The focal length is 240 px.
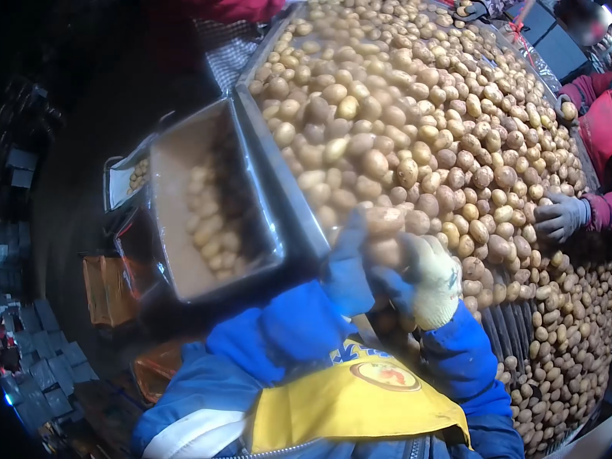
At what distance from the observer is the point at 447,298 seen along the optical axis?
0.242 m

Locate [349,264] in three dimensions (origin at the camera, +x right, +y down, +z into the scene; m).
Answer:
(0.052, 0.042, 0.276)

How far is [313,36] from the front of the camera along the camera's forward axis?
519mm

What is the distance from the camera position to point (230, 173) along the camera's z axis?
0.667 meters

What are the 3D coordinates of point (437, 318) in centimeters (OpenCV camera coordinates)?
(16.0, 11.1, 24.2)

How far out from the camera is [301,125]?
0.444m

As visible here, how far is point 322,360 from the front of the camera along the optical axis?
0.278 metres

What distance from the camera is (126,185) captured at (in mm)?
691

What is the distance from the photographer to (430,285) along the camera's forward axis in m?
0.243

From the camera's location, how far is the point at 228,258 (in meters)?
0.602

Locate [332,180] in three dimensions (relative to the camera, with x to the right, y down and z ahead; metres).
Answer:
(0.048, -0.092, 0.432)

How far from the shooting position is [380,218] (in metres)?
0.275
